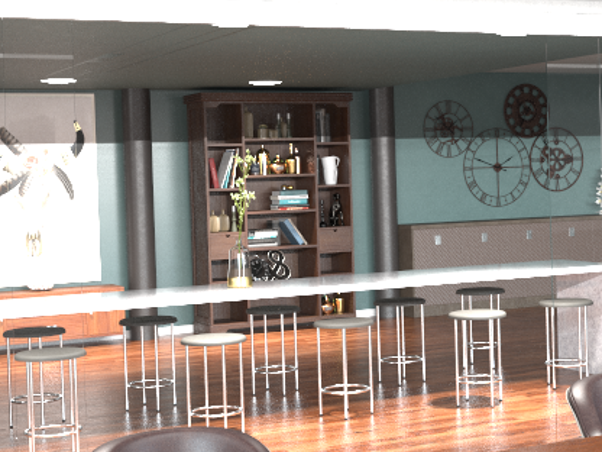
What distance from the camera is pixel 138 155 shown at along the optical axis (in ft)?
34.7

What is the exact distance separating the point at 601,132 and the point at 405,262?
5953 millimetres

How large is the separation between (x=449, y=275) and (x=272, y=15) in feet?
9.01

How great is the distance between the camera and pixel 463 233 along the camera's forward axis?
1155 centimetres

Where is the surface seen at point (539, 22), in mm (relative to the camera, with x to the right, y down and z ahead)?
(1019, -874, 5422)

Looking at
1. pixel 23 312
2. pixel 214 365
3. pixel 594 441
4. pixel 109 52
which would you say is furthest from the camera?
pixel 214 365

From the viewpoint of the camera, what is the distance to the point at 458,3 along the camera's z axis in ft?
17.0

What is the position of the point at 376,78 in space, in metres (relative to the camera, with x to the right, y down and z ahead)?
(0.60, -1.15, 10.06)

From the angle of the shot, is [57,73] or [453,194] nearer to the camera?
[57,73]

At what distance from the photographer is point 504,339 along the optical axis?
9.68 meters

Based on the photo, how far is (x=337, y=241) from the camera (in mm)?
10972

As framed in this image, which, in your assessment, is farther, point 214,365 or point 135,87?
point 135,87

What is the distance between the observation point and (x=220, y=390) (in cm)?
798

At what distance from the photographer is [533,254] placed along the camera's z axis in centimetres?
1186

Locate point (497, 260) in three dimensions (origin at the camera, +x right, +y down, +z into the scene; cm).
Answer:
(180, 31, 1170)

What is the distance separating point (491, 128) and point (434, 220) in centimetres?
107

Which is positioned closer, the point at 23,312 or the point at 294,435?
the point at 23,312

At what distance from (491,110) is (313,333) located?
3.04 meters

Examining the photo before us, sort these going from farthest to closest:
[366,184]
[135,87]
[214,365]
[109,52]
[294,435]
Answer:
[366,184] > [135,87] > [214,365] > [109,52] > [294,435]

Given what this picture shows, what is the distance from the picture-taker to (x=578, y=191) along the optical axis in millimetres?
5554

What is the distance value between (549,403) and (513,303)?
4.82m

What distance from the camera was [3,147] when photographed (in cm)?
461

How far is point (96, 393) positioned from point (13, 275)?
3570mm
